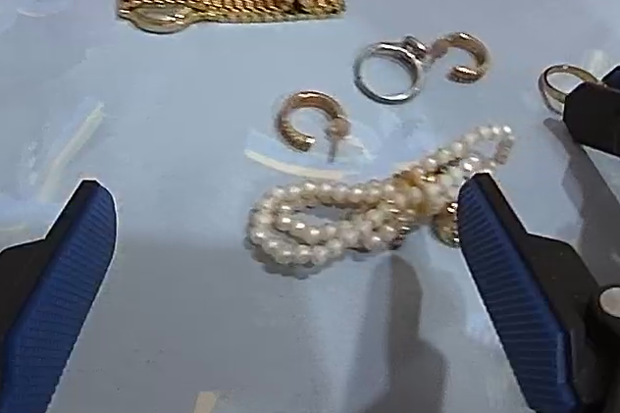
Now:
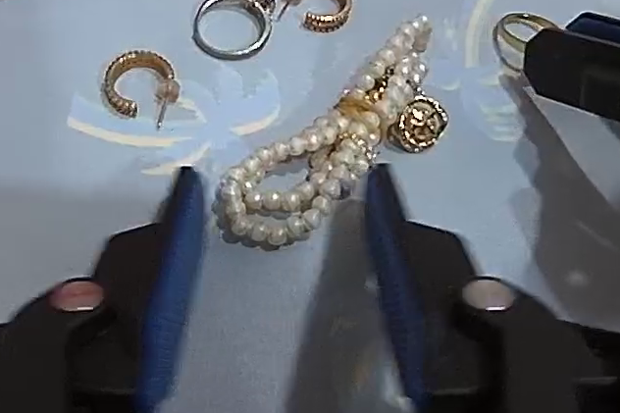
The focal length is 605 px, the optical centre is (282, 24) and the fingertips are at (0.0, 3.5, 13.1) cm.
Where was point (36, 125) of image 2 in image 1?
[212, 154]
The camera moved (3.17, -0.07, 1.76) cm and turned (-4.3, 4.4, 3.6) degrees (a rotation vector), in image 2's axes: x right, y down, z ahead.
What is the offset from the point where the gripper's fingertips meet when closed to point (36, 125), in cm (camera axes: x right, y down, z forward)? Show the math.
Same point in image 1: (212, 154)
Lens distortion: too large to triangulate
Depth by eye ≈ 13.5 cm
Right of the camera ≈ -5.9 cm
Down from the camera ≈ 2.4 cm
Offset = (right, down, depth) - fingertips = (-5.9, 2.4, 13.5) - (0.0, 3.5, 13.1) = (-5.9, -1.1, 0.4) cm
If I closed now, would that point be between the fingertips? no
